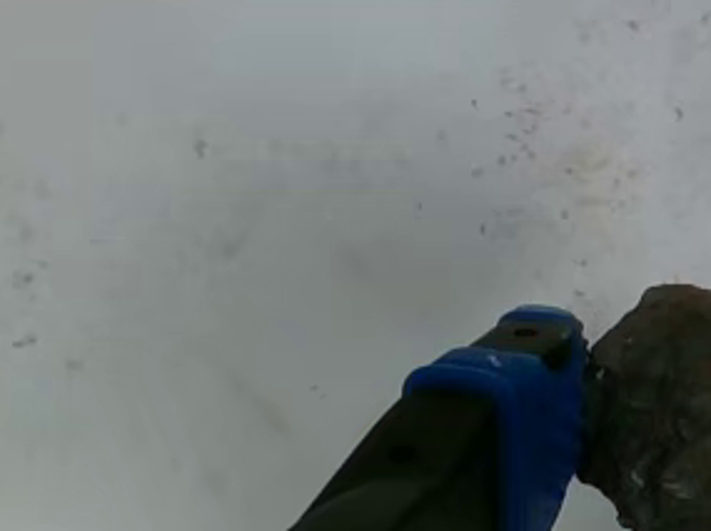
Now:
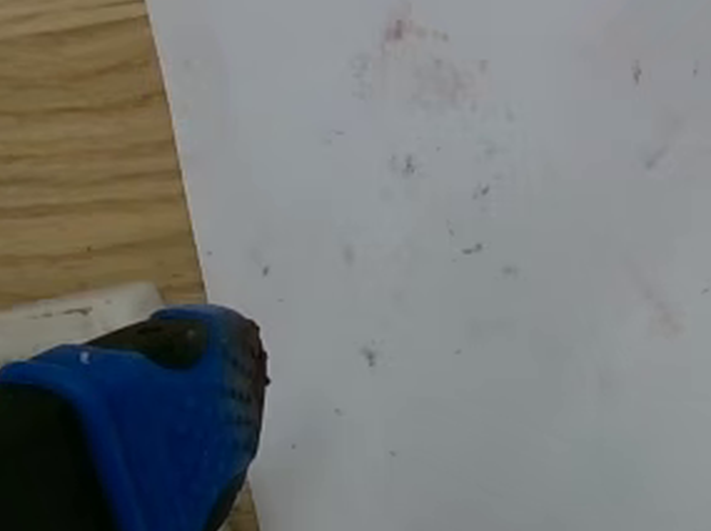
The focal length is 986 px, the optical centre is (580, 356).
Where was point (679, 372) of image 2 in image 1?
[290, 471]
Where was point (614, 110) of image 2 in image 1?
[177, 190]
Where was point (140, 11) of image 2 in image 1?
out of view
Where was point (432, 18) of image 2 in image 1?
out of view
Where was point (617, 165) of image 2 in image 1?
[188, 253]
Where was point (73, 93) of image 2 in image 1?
out of view
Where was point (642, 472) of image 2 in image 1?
out of view
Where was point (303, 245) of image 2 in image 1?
out of view
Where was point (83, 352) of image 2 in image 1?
on the gripper
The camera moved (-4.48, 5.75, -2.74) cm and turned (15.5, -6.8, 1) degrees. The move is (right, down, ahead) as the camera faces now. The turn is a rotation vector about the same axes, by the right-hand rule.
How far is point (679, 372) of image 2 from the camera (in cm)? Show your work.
Same point in image 1: (290, 471)
Lens distortion: small
With the camera's turn undone = (290, 471) rotated by (-15.5, 6.8, -1) degrees = (403, 755)
Shift in y = 755 − 372 = 383 px
Pixels from centre = 755 − 356 = 399 px
Depth = (focal length × move down − pixels from centre × move ahead) ÷ shift = (986 × 5.75 − 399 × (-2.74)) ÷ 383 = (5669.5 − (-1093.26)) ÷ 383 = 6762.76 ÷ 383 = 17.7 cm
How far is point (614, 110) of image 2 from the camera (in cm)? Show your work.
Same point in image 1: (177, 190)
Lens distortion: small
With the camera's turn undone = (177, 190) rotated by (-15.5, 6.8, -1) degrees = (310, 466)
Shift in y = 466 − 110 = 356 px
Pixels from centre = 466 − 356 = 110 px
Depth = (focal length × move down − pixels from centre × move ahead) ÷ shift = (986 × 5.75 − 110 × (-2.74)) ÷ 356 = (5669.5 − (-301.4)) ÷ 356 = 5970.9 ÷ 356 = 16.8 cm
